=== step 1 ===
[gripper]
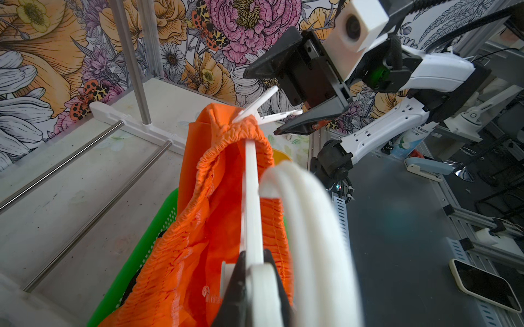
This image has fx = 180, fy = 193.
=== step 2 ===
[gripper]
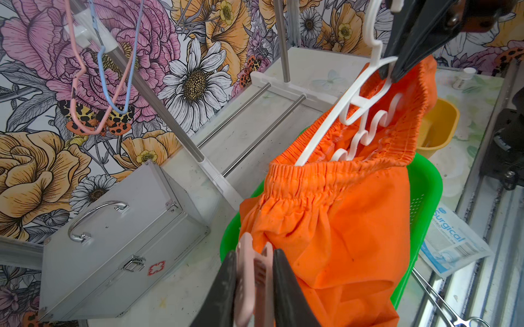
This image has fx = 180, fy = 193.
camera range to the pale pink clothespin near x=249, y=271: 75 mm.
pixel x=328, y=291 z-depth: 214 mm.
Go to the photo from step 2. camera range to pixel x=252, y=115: 676 mm.
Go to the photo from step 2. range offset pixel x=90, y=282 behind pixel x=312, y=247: 122 mm.
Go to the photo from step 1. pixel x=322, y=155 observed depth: 511 mm.
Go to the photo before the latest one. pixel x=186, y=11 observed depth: 660 mm.
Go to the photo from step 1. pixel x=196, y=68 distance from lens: 795 mm.
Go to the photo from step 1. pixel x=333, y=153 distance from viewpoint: 494 mm.
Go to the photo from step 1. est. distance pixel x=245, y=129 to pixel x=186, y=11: 750 mm.
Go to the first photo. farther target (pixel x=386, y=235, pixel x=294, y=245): Pixel x=386, y=235.
